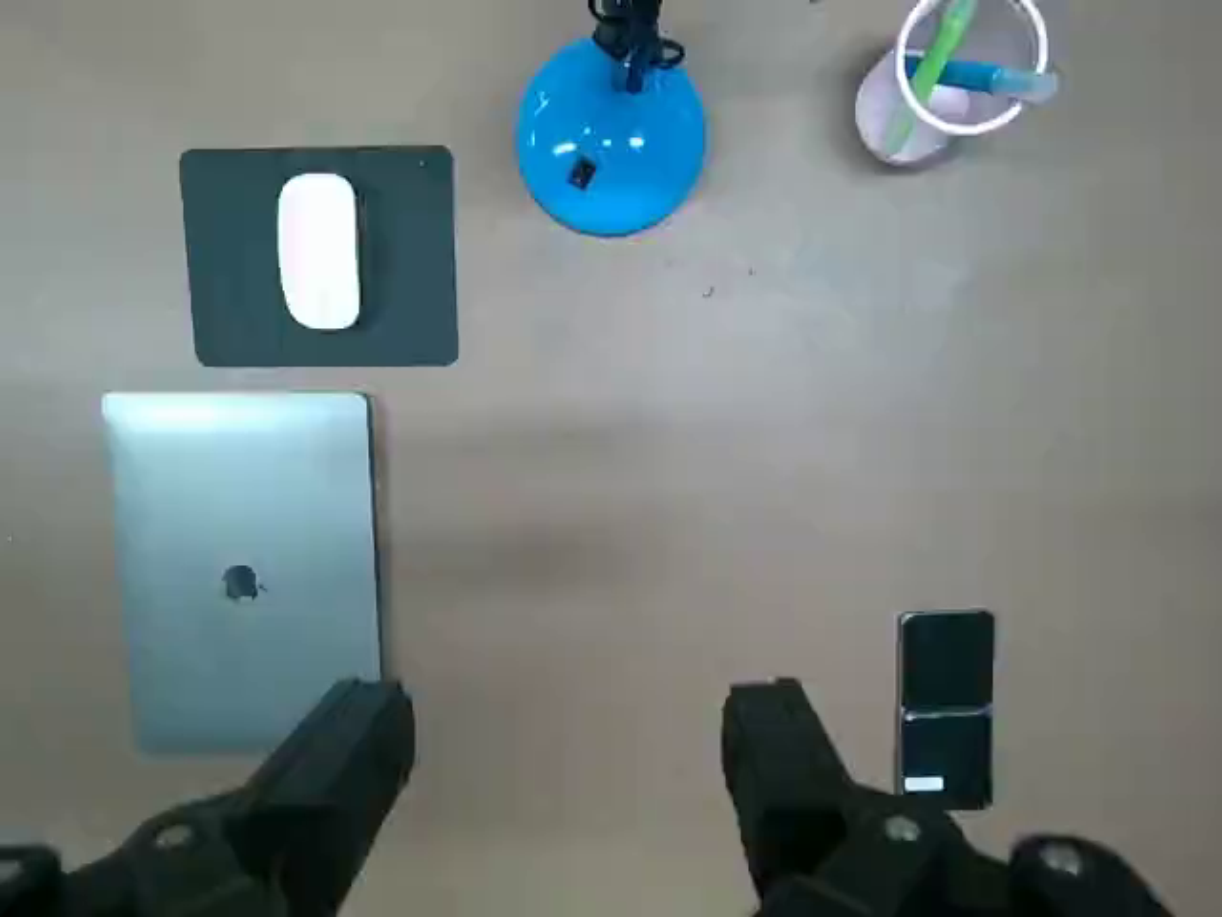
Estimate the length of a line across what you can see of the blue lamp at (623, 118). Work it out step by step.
Real size: about 13.3 cm
Edge pixels: (518, 118), (703, 118)
Size in the image = 703 - 518 = 185 px
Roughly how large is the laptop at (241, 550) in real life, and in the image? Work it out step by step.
Real size: about 29.8 cm
Edge pixels: (235, 394), (251, 751)
Size in the image = sqrt((251 - 235)^2 + (751 - 394)^2) = 357 px
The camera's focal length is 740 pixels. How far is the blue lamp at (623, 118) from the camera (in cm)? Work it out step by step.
Depth = focal length * real size / size in the image = 740 * 13.3 / 185 = 53.2 cm
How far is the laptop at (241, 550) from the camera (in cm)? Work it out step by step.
Depth = focal length * real size / size in the image = 740 * 29.8 / 357 = 61.8 cm
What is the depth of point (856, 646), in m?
0.582
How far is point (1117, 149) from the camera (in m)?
0.526
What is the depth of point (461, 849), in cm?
62.0
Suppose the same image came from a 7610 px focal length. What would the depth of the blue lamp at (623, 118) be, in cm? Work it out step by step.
Depth = focal length * real size / size in the image = 7610 * 13.3 / 185 = 547.1 cm
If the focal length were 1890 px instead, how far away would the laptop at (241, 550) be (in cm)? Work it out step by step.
Depth = focal length * real size / size in the image = 1890 * 29.8 / 357 = 157.8 cm
